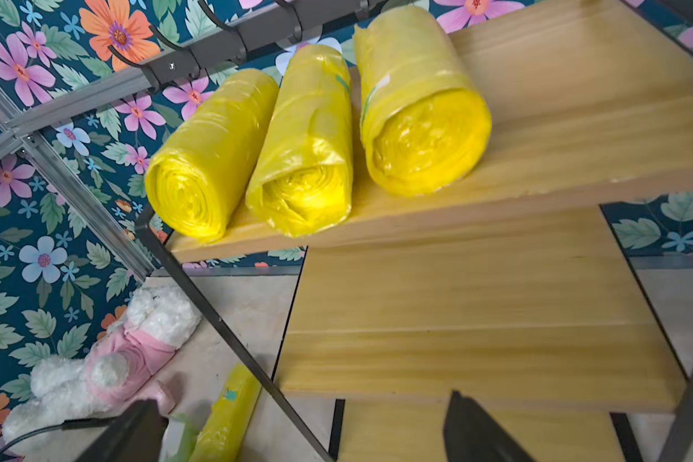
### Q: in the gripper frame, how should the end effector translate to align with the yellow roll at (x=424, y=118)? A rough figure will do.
2 inches right / 2 inches up

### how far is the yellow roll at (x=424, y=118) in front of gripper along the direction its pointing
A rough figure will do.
Around 4 inches

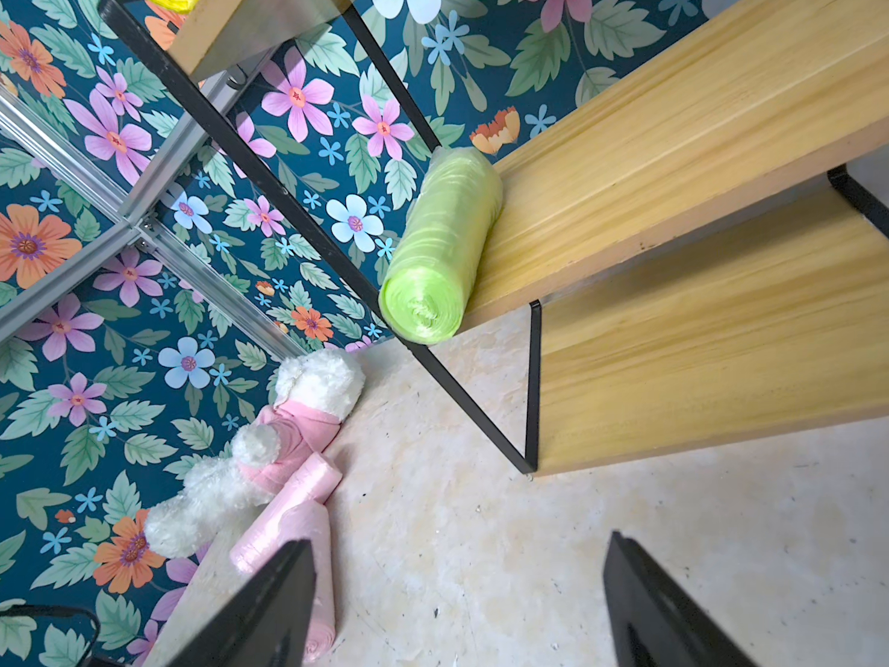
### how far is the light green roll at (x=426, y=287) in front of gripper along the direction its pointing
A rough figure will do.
Around 5 inches

